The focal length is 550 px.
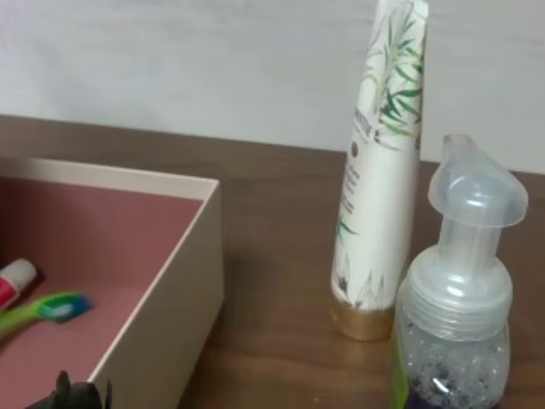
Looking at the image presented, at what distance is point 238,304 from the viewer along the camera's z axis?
39.0cm

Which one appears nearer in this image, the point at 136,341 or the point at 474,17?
the point at 136,341

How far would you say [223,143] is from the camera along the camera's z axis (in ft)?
2.080

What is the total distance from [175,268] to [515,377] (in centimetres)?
21.5

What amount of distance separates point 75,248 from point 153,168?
0.651 ft

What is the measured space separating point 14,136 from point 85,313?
0.327 m

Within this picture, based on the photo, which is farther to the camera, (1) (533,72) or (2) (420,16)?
(1) (533,72)

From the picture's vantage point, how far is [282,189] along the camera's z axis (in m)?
0.543

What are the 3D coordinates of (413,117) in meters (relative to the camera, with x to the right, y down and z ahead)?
(0.074, -0.045, 0.282)

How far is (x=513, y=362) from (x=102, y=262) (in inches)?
11.00

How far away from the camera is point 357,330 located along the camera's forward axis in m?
0.350

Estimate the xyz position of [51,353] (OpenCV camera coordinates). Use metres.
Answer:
(-0.126, 0.088, 0.346)

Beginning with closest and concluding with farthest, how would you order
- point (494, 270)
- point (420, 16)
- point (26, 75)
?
point (494, 270) → point (420, 16) → point (26, 75)

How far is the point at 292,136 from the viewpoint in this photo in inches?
24.86

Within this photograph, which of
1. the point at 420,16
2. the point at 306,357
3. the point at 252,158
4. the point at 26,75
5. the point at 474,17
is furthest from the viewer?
the point at 26,75

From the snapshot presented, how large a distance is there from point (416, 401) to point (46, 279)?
0.293 metres

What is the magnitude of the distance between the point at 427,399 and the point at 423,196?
36.1 centimetres

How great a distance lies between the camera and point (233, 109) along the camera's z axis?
2.068ft

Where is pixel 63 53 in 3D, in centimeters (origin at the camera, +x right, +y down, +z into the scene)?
(-21.5, -15.9, 63.8)

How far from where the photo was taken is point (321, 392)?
31.7 cm

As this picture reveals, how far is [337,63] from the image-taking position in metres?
0.583

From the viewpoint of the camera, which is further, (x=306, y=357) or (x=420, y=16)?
(x=306, y=357)

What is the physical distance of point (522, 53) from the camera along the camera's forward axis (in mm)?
536
